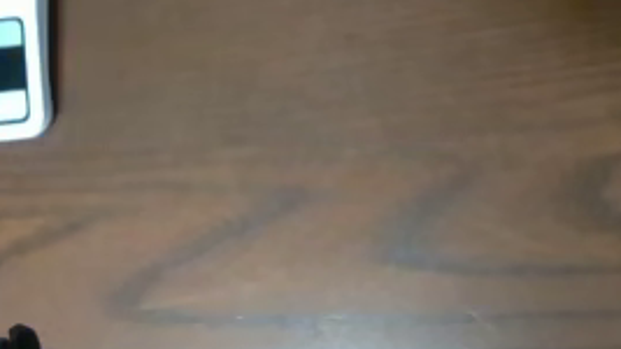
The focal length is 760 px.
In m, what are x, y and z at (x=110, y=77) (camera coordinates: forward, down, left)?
(0.417, -0.053, 0.105)

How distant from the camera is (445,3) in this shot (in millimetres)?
380

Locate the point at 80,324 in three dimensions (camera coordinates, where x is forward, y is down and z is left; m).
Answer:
(0.410, 0.075, 0.115)

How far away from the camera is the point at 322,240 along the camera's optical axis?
0.385 metres

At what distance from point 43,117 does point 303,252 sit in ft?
0.498

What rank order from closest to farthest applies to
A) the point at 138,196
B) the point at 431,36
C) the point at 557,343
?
1. the point at 557,343
2. the point at 431,36
3. the point at 138,196

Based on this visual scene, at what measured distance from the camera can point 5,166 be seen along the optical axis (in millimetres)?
426

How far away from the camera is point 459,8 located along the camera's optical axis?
37.8 centimetres

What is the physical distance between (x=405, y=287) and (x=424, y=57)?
11.6cm

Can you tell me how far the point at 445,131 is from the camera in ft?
1.230

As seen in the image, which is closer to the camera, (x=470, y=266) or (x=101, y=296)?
(x=470, y=266)

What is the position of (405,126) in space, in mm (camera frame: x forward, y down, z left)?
(380, -24, -49)

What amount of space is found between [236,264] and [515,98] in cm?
16.3

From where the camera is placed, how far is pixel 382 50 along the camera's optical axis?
385mm

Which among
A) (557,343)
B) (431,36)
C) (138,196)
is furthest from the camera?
(138,196)

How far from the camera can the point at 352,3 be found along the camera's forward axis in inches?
15.38

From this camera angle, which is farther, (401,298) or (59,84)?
(59,84)

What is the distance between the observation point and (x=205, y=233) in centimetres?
39.9

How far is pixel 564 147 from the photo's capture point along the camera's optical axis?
36.1 centimetres

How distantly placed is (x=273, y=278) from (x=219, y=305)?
3.0 cm

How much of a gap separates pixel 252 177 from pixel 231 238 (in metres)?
0.032

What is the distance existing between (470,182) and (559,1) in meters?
0.103

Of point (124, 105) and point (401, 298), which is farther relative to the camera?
point (124, 105)
